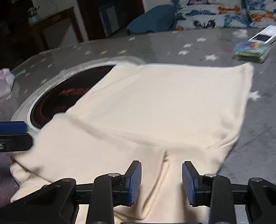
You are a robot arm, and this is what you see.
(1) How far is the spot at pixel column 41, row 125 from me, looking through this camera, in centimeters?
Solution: About 36.0cm
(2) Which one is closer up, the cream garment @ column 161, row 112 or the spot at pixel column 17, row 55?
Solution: The cream garment @ column 161, row 112
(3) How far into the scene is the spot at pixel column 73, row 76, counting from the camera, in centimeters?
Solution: About 51.3cm
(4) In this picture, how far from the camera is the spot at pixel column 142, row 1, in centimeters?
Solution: About 208.7cm
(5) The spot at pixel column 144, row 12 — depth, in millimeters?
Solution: About 2176mm
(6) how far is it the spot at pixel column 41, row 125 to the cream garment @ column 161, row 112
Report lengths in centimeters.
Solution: About 22.6cm
